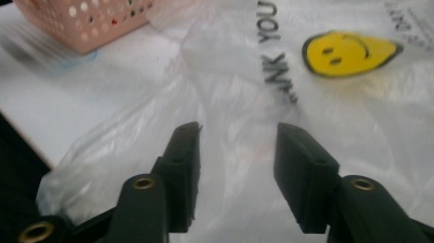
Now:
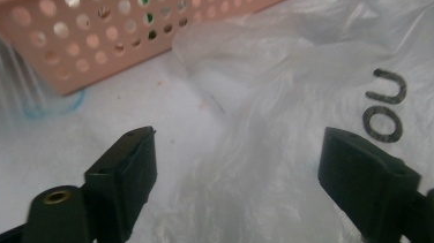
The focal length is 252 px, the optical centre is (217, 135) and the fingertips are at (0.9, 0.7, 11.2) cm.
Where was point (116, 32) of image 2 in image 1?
[112, 11]
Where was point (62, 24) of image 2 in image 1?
[85, 4]
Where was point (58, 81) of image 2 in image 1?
[82, 42]
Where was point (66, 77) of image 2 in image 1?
[86, 40]
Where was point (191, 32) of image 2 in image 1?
[155, 11]
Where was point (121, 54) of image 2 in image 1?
[116, 26]
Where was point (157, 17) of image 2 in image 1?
[134, 1]
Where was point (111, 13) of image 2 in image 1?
out of view
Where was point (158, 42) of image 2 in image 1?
[136, 18]
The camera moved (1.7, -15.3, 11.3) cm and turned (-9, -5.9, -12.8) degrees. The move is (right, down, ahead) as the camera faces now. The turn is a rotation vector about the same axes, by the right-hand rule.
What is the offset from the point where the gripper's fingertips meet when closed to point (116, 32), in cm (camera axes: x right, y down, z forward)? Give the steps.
Match in image 1: (112, 11)
Lens distortion: small
With the camera's turn undone = (112, 11) rotated by (9, 5.9, 12.8) degrees = (168, -57)
Disparity in y = -57 - 32 = -89 px
Pixels from centre = -57 - 135 = -192 px
Depth = (focal length · move down - pixels from centre · move ahead) / disparity = (252 · (-15.3) - (-192) · 11.3) / (-89) = (-3855.6 - (-2169.6)) / (-89) = -1686 / (-89) = 18.9 cm
Right of the camera = (x - centre x) · depth / focal length = (116 - 217) · 18.9 / 252 = -7.6 cm
Down from the camera = (y - centre y) · depth / focal length = (32 - 135) · 18.9 / 252 = -7.7 cm
From the fingertips = (right, down, depth) - fingertips = (-7.6, -7.7, 18.9) - (0.9, 0.7, 11.2) = (-8.5, -8.4, 7.7) cm
Between the fingers? no
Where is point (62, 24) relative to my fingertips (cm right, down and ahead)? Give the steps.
Match in image 1: (85, 4)
Lens distortion: small
With the camera's turn undone = (85, 4) rotated by (9, 5.9, 12.8) degrees = (142, -70)
Disparity in y = -70 - 24 = -94 px
Pixels from centre = -70 - 135 = -205 px
Depth = (focal length · move down - pixels from centre · move ahead) / disparity = (252 · (-15.3) - (-205) · 11.3) / (-94) = (-3855.6 - (-2316.5)) / (-94) = -1539.1 / (-94) = 16.4 cm
Right of the camera = (x - centre x) · depth / focal length = (62 - 217) · 16.4 / 252 = -10.1 cm
Down from the camera = (y - centre y) · depth / focal length = (24 - 135) · 16.4 / 252 = -7.2 cm
From the fingertips = (right, down, depth) - fingertips = (-10.1, -7.2, 16.4) - (0.9, 0.7, 11.2) = (-11.0, -7.9, 5.2) cm
Between the fingers? no
